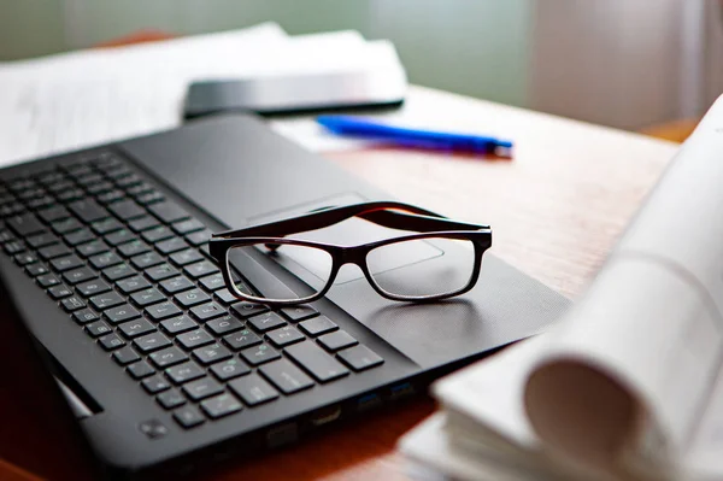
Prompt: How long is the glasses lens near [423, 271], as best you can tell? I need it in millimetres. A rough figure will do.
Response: roughly 52 millimetres

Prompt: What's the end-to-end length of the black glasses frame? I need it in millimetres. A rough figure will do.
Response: roughly 141 millimetres

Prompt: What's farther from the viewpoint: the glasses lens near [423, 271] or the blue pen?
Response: the blue pen

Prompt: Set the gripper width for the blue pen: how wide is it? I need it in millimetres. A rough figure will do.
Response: roughly 10 millimetres

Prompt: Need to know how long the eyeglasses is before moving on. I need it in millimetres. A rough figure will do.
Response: roughly 137 millimetres

